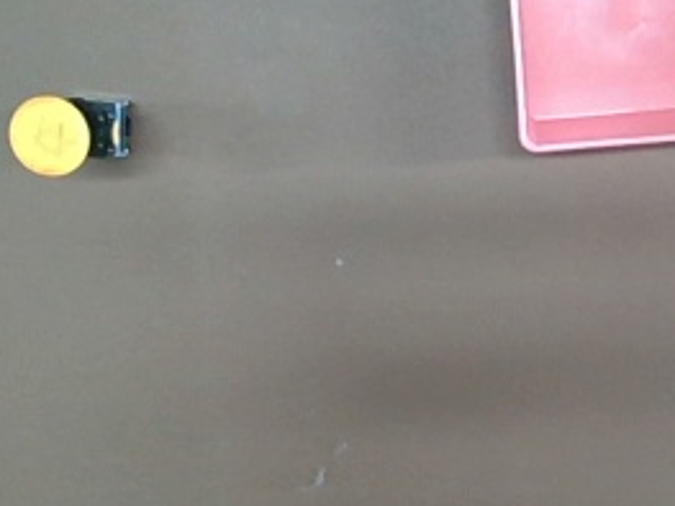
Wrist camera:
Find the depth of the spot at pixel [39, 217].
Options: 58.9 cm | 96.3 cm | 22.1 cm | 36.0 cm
58.9 cm
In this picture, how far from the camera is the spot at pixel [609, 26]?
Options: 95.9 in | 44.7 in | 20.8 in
20.8 in
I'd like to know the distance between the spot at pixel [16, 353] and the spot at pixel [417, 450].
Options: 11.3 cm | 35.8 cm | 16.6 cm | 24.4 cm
24.4 cm
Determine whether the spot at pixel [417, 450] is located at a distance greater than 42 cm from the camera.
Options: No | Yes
Yes
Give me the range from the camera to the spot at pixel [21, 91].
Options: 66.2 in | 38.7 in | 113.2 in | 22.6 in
22.6 in
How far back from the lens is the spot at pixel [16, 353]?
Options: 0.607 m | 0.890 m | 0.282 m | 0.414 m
0.607 m
